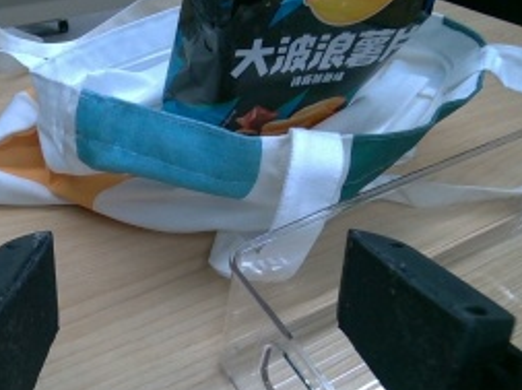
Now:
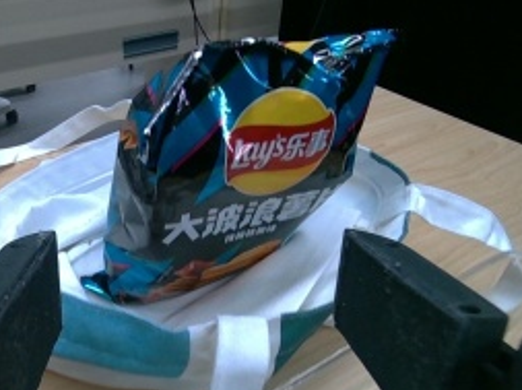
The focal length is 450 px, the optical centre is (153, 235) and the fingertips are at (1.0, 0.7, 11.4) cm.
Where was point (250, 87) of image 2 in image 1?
out of view
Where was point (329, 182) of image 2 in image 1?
[407, 18]
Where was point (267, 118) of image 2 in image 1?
out of view
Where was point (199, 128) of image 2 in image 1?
out of view
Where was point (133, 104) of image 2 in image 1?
out of view
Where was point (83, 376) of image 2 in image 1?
[143, 219]
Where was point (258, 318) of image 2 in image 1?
[333, 133]
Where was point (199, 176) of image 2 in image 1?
out of view
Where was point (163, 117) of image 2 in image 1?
out of view
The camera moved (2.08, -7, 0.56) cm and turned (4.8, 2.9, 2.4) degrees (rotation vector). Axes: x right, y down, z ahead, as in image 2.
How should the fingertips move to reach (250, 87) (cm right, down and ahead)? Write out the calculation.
In image 1: out of view, so can't triangulate
Estimated depth ≈ 19.9 cm
Right of the camera = (x - centre x) · depth / focal length = (250 - 153) · 19.9 / 450 = 4.3 cm
Down from the camera = (y - centre y) · depth / focal length = (87 - 235) · 19.9 / 450 = -6.5 cm
From the fingertips = (right, down, depth) - fingertips = (4.3, -6.5, 19.9) - (1.0, 0.7, 11.4) = (3.3, -7.2, 8.5) cm
Would closing now pinch that exact spot? no
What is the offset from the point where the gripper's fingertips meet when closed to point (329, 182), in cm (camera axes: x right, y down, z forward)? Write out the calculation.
In image 1: (407, 18)
Lens distortion: small
Corrected for the turn = (407, 18) rotated by (-4.8, -2.9, -2.4) degrees = (362, 58)
Parallax in y = 58 - 182 = -124 px
Pixels from centre = 58 - 235 = -177 px
Depth = (focal length · move down - pixels from centre · move ahead) / parallax = (450 · (-7) - (-177) · 0.56) / (-124) = (-3150 - (-99.12)) / (-124) = -3050.88 / (-124) = 24.6 cm
Right of the camera = (x - centre x) · depth / focal length = (329 - 153) · 24.6 / 450 = 9.6 cm
Down from the camera = (y - centre y) · depth / focal length = (182 - 235) · 24.6 / 450 = -2.9 cm
From the fingertips = (right, down, depth) - fingertips = (9.6, -2.9, 24.6) - (1.0, 0.7, 11.4) = (8.6, -3.6, 13.2) cm
Would closing now pinch that exact spot? no
